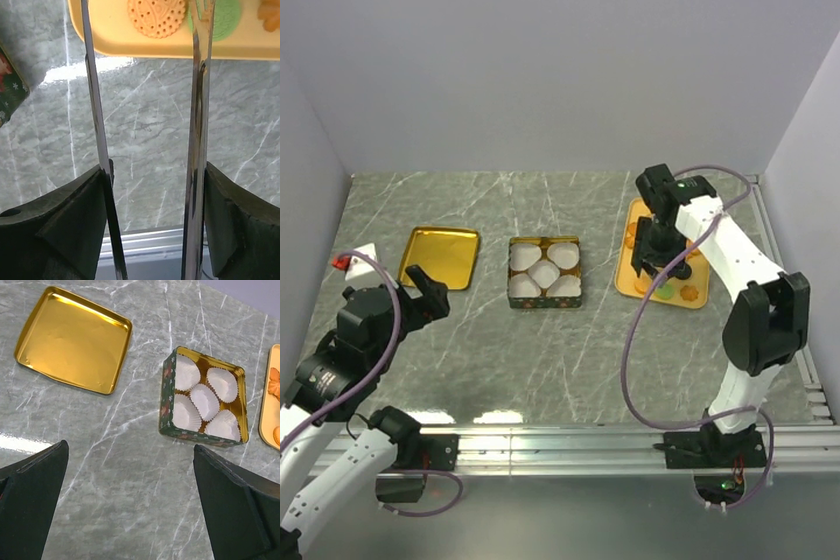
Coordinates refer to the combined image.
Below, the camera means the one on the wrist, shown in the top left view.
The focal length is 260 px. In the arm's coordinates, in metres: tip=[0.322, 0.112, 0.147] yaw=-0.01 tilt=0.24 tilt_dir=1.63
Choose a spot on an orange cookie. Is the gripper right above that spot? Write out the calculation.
Orange cookie: at (156, 6)
Where the gripper would land: (162, 71)
Offset right in the image ≈ -0.005 m
Offset up in the image ≈ 0.062 m
Image right, in the arm's axes = (cos(yaw), sin(yaw)) = (cos(-0.01), sin(-0.01)) = (1.000, -0.010)
Image up, in the arm's axes = (-sin(yaw), cos(yaw)) = (0.010, 1.000)
Move = offset right * image right + offset up * image up = -0.005 * (1.000, -0.010) + 0.062 * (0.010, 1.000) = (-0.004, 0.062) m
Target = tip + move = (0.322, 0.112) + (-0.004, 0.062) = (0.318, 0.174) m
Length of the move = sqrt((-0.004)^2 + 0.062^2) = 0.062 m
Lined up (within 0.02 m)? 0.062 >= 0.02, so no
